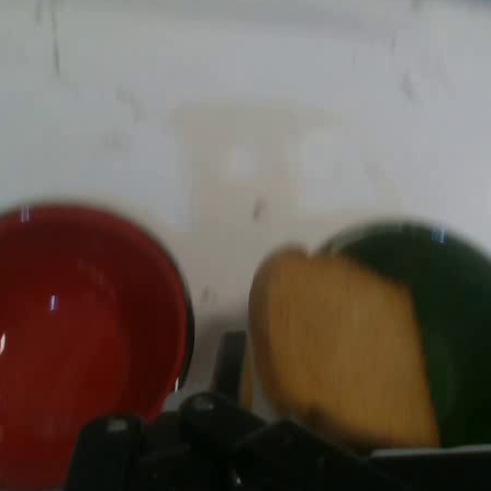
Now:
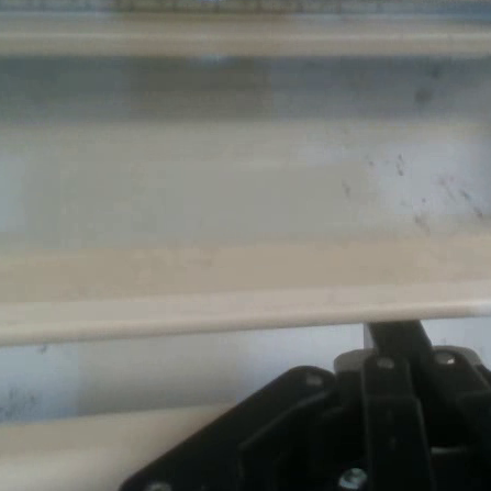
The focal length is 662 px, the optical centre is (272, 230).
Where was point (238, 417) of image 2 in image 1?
on the gripper
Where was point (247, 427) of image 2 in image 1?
on the gripper
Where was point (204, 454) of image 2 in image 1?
on the gripper
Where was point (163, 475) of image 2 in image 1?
on the gripper
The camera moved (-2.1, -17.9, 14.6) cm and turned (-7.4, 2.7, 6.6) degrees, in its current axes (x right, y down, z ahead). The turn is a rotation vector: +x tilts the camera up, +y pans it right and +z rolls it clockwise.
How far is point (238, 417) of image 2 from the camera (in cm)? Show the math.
Same point in image 1: it moves with the camera, so can't triangulate
Depth by eye: about 11.9 cm
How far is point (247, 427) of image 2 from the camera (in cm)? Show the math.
Same point in image 1: it moves with the camera, so can't triangulate
Depth by eye: about 11.6 cm
